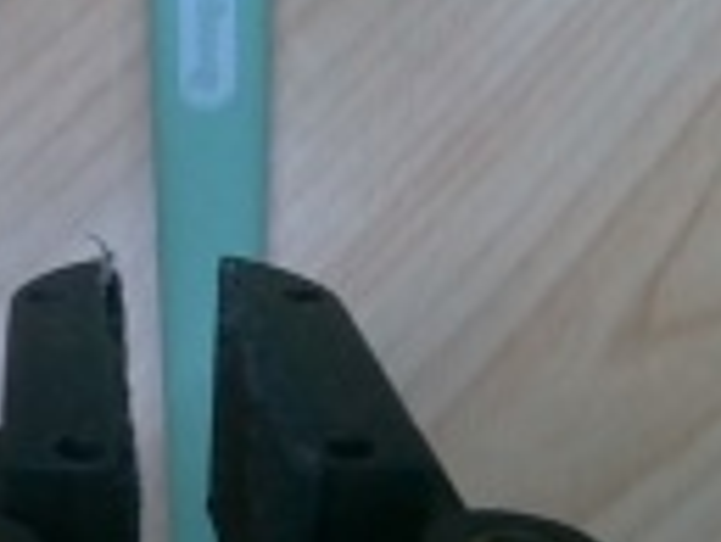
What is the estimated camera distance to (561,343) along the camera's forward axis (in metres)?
0.157

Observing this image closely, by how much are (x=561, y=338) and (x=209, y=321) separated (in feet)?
0.140

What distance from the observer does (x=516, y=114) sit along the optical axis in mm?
163

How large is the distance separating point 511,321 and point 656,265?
0.060 feet

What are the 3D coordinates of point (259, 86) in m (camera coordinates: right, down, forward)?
(-0.013, -0.024, 0.157)

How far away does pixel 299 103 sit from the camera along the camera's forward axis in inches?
6.32

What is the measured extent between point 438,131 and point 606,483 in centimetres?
4.7

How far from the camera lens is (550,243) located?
0.160 metres

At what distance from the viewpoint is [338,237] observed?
6.20 inches

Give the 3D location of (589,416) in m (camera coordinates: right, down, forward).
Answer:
(0.026, 0.017, 0.156)

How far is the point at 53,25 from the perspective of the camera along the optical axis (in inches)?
6.29

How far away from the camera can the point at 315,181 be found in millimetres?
159

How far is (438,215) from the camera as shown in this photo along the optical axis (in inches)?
6.27

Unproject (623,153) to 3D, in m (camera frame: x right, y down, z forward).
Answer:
(0.031, -0.014, 0.163)

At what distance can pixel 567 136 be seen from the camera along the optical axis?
163mm
